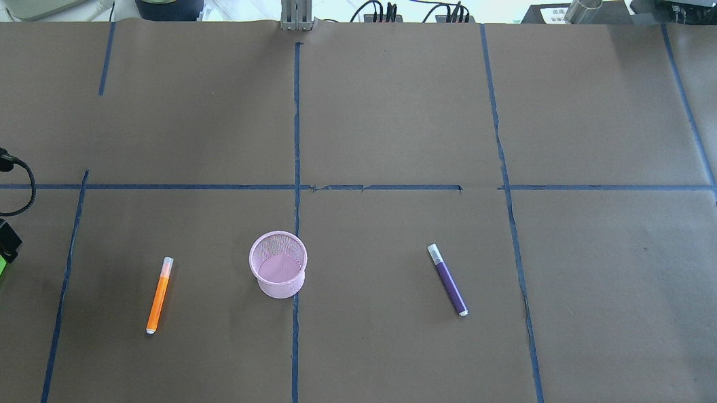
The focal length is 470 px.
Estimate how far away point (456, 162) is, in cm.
92.4
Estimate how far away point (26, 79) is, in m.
0.980
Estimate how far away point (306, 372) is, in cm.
77.9
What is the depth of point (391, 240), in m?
0.861
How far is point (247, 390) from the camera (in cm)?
76.5
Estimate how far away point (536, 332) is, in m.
0.804
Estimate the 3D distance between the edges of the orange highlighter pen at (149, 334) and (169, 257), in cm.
13.6
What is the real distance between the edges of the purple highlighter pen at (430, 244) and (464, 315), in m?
0.136
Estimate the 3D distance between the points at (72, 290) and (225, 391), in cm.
32.1
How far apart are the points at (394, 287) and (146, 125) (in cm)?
57.4
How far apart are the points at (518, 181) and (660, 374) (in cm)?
40.0
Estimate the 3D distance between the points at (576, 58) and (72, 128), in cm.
105.9
